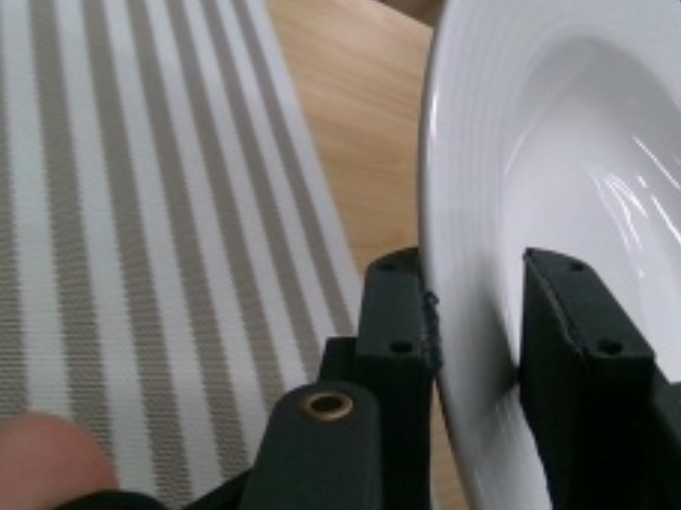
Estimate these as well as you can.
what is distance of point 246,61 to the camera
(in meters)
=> 0.366 m
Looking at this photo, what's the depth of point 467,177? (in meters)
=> 0.106 m
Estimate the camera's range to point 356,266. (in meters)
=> 0.323 m
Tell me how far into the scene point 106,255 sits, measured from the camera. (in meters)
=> 0.245 m
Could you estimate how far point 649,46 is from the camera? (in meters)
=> 0.192 m
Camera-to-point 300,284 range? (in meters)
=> 0.292 m
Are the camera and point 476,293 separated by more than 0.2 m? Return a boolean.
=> false
